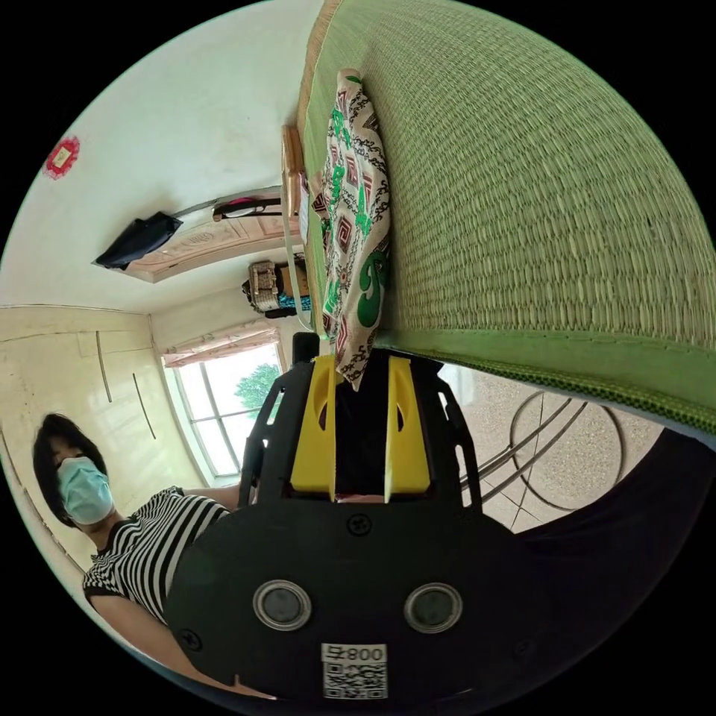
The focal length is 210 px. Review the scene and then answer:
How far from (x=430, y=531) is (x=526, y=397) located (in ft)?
2.603

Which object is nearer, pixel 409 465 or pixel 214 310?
pixel 409 465

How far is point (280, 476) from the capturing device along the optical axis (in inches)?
2.38

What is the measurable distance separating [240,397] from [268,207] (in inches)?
112.17

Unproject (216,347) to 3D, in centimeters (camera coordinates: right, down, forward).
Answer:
(-213.4, -25.6, 263.2)

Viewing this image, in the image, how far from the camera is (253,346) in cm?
277.7

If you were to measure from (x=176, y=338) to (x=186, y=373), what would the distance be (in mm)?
598

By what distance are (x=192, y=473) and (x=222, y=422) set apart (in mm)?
1158

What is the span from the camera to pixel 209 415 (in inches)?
116.10

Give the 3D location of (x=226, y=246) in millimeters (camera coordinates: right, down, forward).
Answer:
(-1360, -1183, 1635)

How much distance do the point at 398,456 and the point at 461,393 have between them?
0.986 m

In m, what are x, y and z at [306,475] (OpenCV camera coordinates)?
(-0.019, 0.036, 0.063)

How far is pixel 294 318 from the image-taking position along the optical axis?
287.8 centimetres

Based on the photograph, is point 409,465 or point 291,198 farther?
point 291,198

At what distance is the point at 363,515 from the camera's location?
4.7cm

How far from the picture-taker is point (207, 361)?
2.765m

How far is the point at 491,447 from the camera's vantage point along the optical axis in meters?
0.803

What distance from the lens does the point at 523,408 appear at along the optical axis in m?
0.618

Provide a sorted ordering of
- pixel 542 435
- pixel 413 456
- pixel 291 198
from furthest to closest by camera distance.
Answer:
pixel 291 198 → pixel 542 435 → pixel 413 456

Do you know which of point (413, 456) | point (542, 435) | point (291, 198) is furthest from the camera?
point (291, 198)

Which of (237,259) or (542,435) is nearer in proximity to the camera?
(542,435)

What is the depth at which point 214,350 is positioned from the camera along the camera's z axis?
2.622 meters

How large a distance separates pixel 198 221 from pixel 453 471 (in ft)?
6.218
